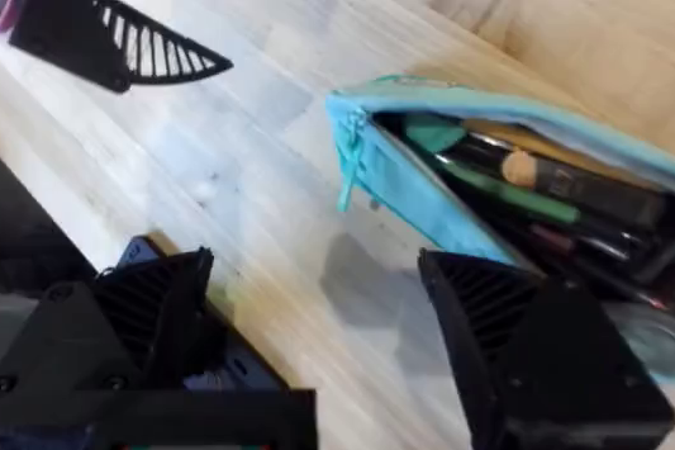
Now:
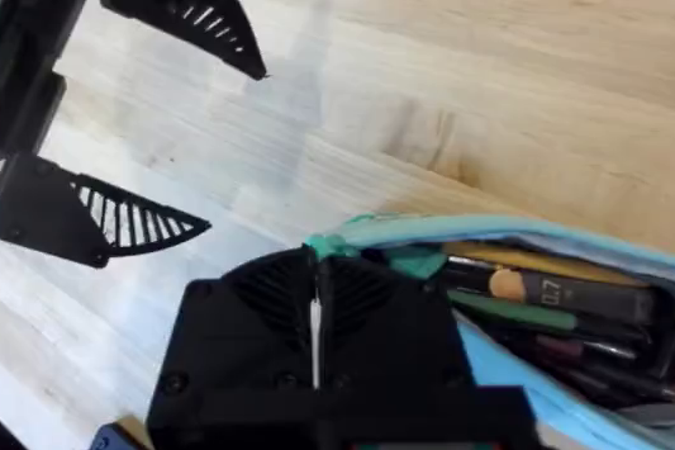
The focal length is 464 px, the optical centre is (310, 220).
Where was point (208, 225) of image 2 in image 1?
[229, 64]
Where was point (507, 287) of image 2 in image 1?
[518, 170]
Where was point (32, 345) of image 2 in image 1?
[76, 157]
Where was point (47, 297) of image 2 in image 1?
[88, 114]
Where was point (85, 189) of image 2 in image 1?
[107, 9]
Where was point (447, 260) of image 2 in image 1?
[467, 135]
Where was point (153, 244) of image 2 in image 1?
[174, 76]
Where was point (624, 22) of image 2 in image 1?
out of view
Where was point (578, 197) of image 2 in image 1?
[628, 86]
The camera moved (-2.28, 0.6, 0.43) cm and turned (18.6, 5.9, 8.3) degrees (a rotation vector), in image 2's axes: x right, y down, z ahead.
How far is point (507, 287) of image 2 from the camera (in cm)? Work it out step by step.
Match in image 1: (518, 170)
Lens distortion: small
With the camera's turn undone = (518, 170) rotated by (-18.6, -5.9, -8.3) degrees = (466, 295)
Parallax in x = 466 - 507 = -41 px
Pixels from centre = 466 - 310 = 156 px
Depth = (focal length * move right - pixels from centre * move ahead) / parallax = (464 * (-2.28) - 156 * 0.43) / (-41) = (-1057.92 - 67.08) / (-41) = -1125 / (-41) = 27.4 cm
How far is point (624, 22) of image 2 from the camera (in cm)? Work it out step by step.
Match in image 1: out of view, so can't triangulate
Estimated depth ≈ 31.1 cm
